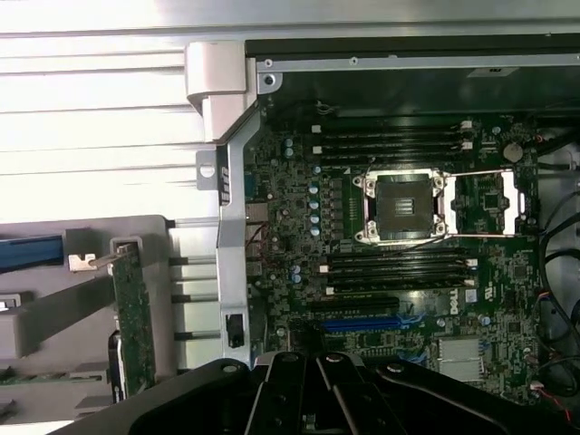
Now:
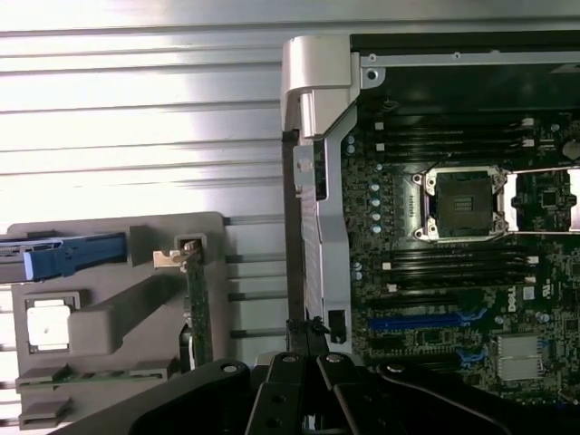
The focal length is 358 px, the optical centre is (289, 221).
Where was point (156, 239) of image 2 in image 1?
[100, 241]
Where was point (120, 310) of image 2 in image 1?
[38, 314]
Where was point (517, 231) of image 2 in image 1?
[457, 234]
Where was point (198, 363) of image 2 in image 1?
[128, 366]
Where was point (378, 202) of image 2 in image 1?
[317, 205]
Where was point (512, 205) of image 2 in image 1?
[452, 207]
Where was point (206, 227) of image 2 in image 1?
[148, 230]
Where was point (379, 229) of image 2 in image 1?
[317, 232]
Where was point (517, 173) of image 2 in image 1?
[456, 176]
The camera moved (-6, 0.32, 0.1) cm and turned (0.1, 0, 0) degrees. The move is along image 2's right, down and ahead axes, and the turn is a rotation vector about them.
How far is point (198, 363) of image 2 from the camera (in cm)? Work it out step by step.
Same point in image 1: (128, 366)
Lens distortion: small
With the camera's turn undone = (128, 366) rotated by (-0.1, 0, 0) degrees = (128, 367)
Shift in x = 128 − 198 = -70 px
Pixels from centre = 128 − 289 = -161 px
Depth = (focal length × move right − pixels from centre × move ahead) ÷ shift = (358 × (-6) − (-161) × 0.1) ÷ (-70) = (-2148 − (-16.1)) ÷ (-70) = -2131.9 ÷ (-70) = 30.5 cm
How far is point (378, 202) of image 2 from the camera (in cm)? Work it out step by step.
Same point in image 1: (317, 205)
Lens distortion: small
With the camera's turn undone = (317, 205) rotated by (-0.1, 0, 0) degrees = (317, 206)
Shift in x = 317 − 378 = -61 px
Pixels from centre = 317 − 289 = 28 px
Depth = (focal length × move right − pixels from centre × move ahead) ÷ shift = (358 × (-6) − 28 × 0.1) ÷ (-61) = (-2148 − 2.8) ÷ (-61) = -2150.8 ÷ (-61) = 35.3 cm
